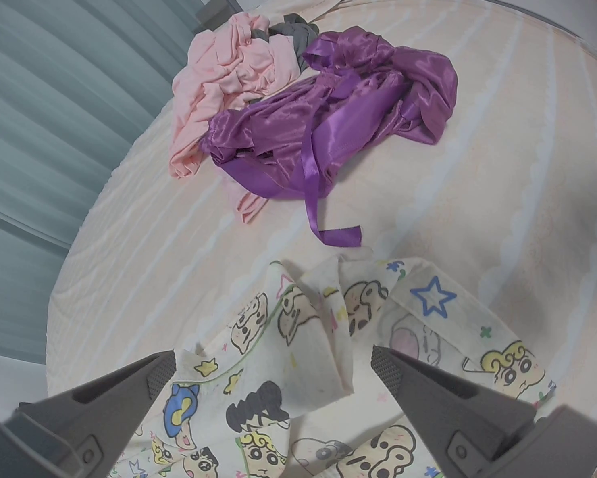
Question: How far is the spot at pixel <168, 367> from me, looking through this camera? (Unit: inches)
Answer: About 2.9 in.

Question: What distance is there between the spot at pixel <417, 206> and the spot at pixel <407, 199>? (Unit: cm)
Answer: About 0.9 cm.

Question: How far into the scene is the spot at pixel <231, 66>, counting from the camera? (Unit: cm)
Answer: About 27.9 cm.

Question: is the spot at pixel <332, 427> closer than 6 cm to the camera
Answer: No.

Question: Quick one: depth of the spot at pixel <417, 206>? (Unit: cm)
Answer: About 15.6 cm.

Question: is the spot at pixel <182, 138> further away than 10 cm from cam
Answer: Yes.

